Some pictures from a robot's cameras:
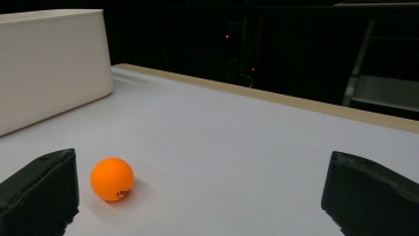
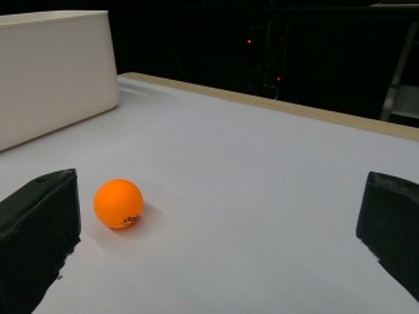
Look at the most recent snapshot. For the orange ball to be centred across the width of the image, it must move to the right.
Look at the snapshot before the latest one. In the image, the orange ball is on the left.
